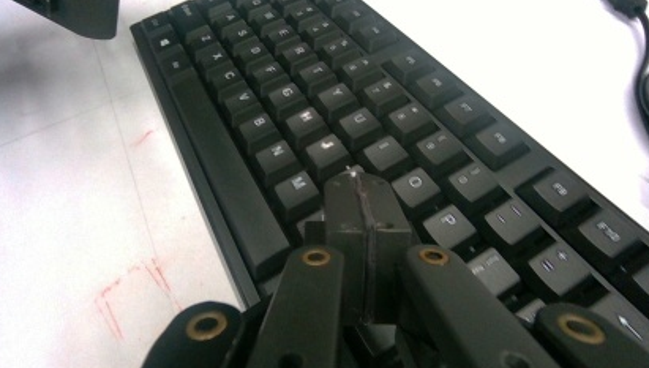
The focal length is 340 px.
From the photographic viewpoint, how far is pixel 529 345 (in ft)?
0.156

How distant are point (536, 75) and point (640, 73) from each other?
0.048 meters

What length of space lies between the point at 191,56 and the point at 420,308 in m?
0.182

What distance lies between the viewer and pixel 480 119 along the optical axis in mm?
140

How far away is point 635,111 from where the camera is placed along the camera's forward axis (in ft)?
0.544

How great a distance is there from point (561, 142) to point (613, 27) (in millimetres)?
99

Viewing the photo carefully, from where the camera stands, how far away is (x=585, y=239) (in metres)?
0.111

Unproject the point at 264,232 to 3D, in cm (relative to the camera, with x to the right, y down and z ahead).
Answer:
(-2.2, 1.8, 12.6)

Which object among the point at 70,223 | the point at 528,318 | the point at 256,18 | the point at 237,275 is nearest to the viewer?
the point at 528,318

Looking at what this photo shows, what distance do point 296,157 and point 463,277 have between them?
0.310 ft

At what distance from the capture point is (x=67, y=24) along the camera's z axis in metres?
0.136

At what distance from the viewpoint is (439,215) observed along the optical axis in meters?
0.120

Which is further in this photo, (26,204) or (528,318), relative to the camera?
(26,204)

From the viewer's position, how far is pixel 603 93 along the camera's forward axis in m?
0.173

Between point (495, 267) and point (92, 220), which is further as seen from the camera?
point (92, 220)

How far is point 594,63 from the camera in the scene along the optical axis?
18.4 cm

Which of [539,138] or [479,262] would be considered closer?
[479,262]

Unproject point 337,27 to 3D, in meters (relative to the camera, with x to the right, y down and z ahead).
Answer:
(0.007, -0.084, 0.183)

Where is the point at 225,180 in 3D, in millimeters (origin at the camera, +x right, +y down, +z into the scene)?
(-41, -1, 140)

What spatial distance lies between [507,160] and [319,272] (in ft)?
0.333

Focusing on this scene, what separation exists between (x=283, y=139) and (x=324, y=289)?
0.335 feet

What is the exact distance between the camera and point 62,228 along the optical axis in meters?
0.155

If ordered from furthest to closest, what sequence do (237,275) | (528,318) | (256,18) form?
1. (256,18)
2. (237,275)
3. (528,318)
